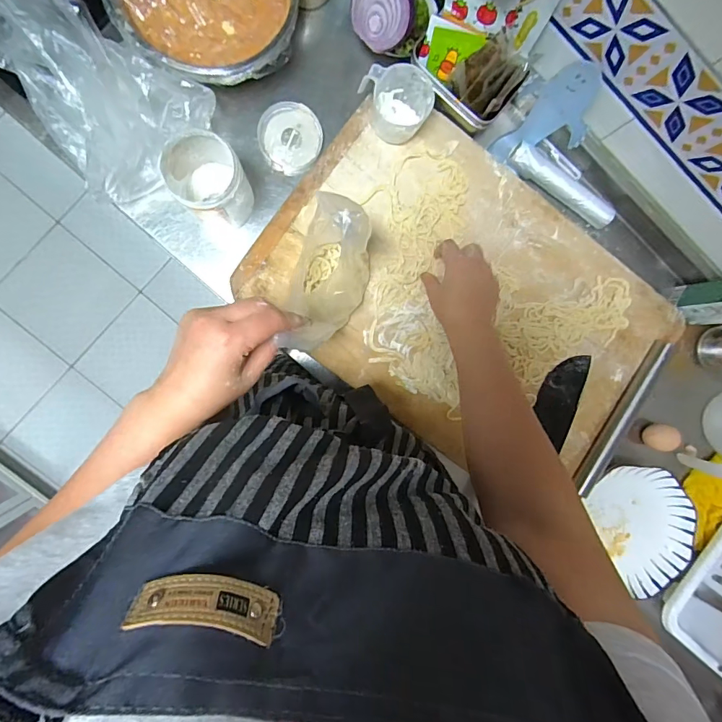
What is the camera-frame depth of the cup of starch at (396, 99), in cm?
52.3
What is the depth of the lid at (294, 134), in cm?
57.4
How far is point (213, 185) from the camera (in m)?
0.475
